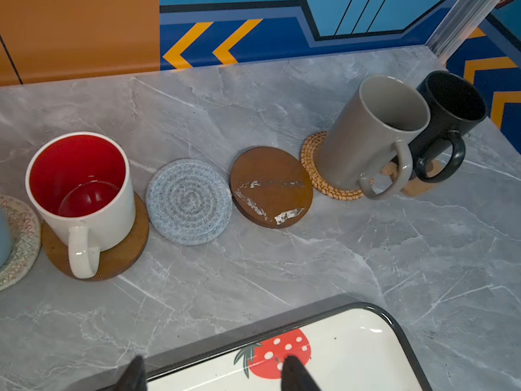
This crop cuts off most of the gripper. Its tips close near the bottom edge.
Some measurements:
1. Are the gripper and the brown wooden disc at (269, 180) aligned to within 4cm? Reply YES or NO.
NO
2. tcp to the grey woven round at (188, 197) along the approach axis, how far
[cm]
26.9cm
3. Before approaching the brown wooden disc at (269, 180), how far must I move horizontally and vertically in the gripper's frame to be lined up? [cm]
7.4cm to the right, then 6.5cm down
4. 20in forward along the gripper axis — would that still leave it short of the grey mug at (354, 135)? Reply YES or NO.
NO
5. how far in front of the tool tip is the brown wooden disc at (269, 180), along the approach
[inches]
11.7in
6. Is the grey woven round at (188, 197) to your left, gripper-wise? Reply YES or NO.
YES
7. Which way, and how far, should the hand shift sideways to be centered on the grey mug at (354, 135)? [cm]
15.8cm to the right
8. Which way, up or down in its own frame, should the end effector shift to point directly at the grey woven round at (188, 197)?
down
